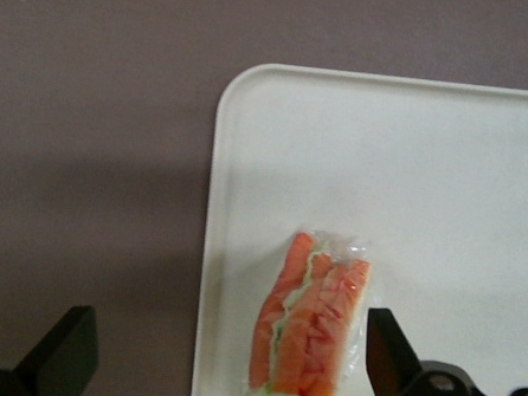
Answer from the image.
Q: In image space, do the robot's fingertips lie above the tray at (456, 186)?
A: no
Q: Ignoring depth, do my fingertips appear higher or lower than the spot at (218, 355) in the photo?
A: higher
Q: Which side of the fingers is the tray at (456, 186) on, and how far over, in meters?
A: right 0.131 m
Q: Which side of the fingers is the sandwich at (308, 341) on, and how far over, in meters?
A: right 0.031 m
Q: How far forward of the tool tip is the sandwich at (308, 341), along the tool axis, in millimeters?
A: ~54 mm
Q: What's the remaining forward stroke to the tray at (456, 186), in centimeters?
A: ~13.0 cm
